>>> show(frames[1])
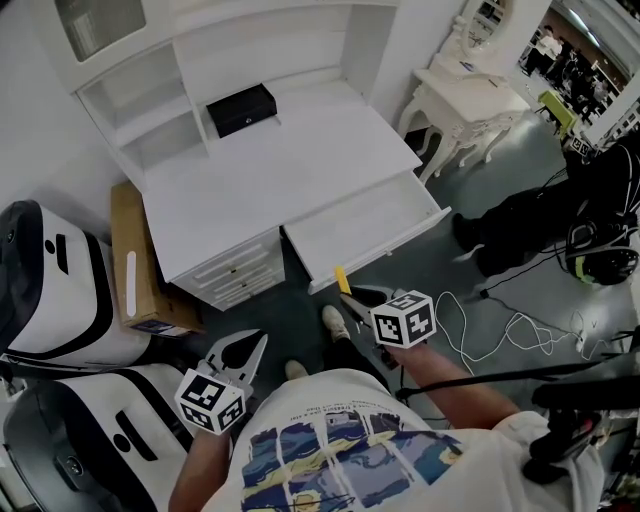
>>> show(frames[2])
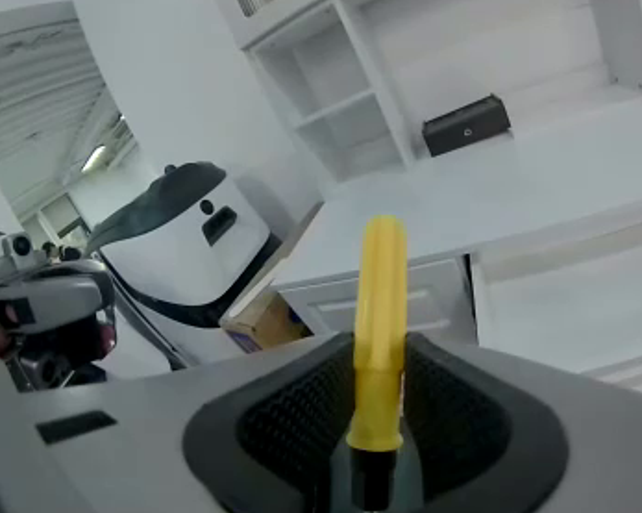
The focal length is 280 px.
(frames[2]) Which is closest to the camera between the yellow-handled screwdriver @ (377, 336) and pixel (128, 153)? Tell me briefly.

The nearer one is the yellow-handled screwdriver @ (377, 336).

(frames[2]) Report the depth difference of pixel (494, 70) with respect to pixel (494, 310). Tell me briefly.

Around 19.0 cm deeper.

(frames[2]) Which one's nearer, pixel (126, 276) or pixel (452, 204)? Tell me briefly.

Pixel (452, 204) is closer to the camera.

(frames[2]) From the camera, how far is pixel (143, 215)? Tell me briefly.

About 84.5 cm.

